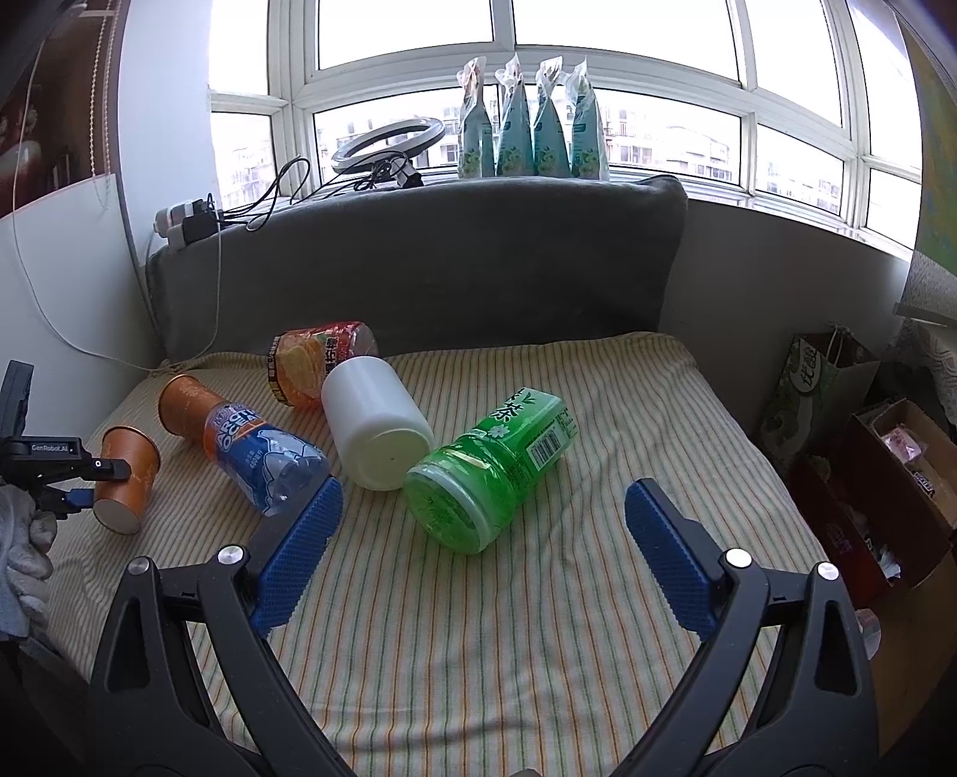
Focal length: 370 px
What does the green bottle at [491, 467] measure across? Answer in a sentence. It measures about 0.056 m.
Who is nearer to the camera, the orange jar at [317, 365] or the orange-blue bottle at [264, 455]? Tell me briefly. Going with the orange-blue bottle.
I need to know which of the white jar at [374, 431] and the grey backrest at [419, 269] is farther from the camera. Answer in a sentence. I think the grey backrest.
